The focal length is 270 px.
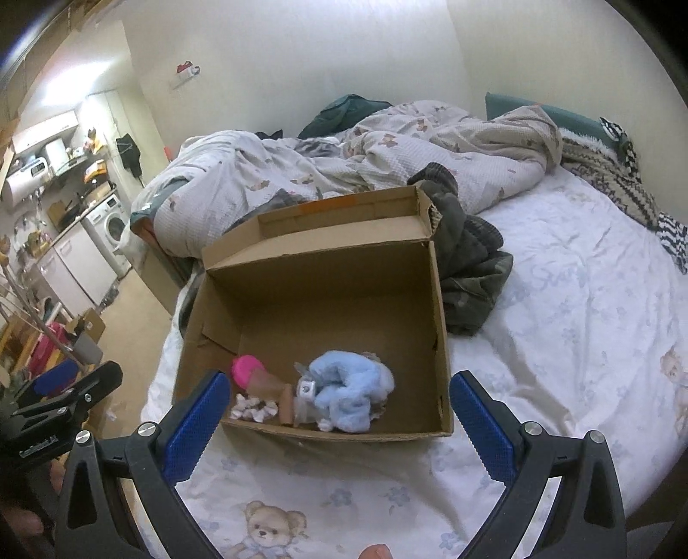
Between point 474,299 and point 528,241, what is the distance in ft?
0.80

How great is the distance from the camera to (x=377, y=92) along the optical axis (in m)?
1.24

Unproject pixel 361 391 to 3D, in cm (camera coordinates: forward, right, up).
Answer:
(21.8, 1.7, -8.1)

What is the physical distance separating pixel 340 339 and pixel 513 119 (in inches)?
34.32

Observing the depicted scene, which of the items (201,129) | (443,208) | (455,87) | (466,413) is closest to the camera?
(466,413)

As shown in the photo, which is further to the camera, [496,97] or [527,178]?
[496,97]

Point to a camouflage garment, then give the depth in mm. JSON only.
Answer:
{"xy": [468, 257], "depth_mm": 320}

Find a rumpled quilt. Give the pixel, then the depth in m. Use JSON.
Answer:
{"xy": [387, 155], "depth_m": 0.475}

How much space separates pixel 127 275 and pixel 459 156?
302.1 cm

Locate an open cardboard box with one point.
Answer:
[438, 326]

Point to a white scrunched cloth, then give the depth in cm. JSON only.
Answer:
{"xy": [254, 408], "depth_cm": 29.9}

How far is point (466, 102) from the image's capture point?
4.040 feet

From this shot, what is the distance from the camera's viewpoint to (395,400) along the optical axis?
27.7 cm

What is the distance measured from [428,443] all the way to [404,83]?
1.78 metres

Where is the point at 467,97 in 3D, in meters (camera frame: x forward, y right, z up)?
(1.209, 0.822, 1.309)

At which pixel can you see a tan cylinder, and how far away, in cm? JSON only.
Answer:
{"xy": [285, 402], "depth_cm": 29.6}

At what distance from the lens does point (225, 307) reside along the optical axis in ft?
1.16

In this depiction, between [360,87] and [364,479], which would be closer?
[364,479]

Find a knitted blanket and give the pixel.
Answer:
(615, 181)

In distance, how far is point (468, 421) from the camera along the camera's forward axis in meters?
0.09

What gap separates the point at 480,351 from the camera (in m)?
0.30

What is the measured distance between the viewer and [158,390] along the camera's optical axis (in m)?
0.37

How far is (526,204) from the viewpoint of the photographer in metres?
0.50
